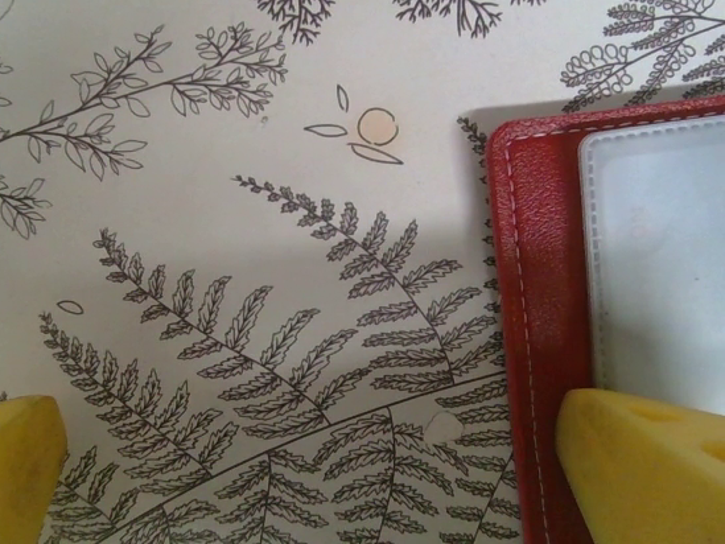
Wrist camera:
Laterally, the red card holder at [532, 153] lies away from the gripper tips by 3.7 centimeters right.
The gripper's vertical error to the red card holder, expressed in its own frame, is 4.5 centimeters up.
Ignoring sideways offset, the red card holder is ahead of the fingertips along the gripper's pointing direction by 1.6 centimeters.
